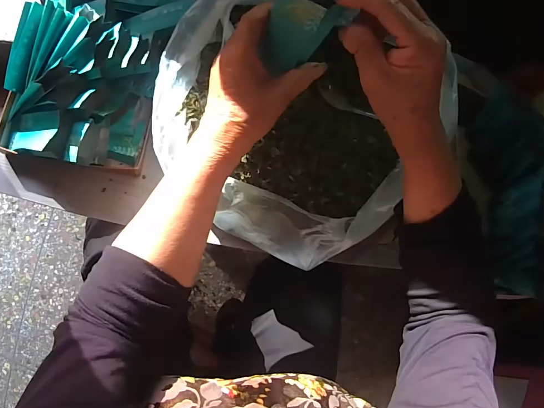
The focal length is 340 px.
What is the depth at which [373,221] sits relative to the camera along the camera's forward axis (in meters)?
0.406

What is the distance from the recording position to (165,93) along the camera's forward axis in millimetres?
326

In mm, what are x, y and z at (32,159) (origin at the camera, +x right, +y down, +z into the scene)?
(-316, -51, 372)

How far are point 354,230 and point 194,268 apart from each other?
190 mm

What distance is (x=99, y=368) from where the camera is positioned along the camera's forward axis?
0.205 m

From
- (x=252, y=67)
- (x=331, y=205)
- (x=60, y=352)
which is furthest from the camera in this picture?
(x=331, y=205)

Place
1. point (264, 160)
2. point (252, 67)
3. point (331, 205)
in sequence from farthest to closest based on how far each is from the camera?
point (331, 205)
point (264, 160)
point (252, 67)

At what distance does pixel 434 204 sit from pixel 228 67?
204 millimetres

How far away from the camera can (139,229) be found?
27.3 centimetres

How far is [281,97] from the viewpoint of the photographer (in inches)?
10.93

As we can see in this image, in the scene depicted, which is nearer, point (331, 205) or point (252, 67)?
point (252, 67)

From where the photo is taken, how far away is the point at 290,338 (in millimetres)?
456

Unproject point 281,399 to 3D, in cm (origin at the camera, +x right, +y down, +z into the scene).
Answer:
(1.8, 17.1, 26.6)

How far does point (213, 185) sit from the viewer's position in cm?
28.3

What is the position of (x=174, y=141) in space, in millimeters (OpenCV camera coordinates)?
(-100, -64, 338)

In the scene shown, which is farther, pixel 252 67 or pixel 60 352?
pixel 252 67

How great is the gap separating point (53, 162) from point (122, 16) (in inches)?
9.07

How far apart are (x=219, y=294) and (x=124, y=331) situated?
0.707 metres

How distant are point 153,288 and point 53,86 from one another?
252 mm

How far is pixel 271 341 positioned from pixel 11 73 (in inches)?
20.55

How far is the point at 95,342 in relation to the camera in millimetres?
223

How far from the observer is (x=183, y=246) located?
0.278m
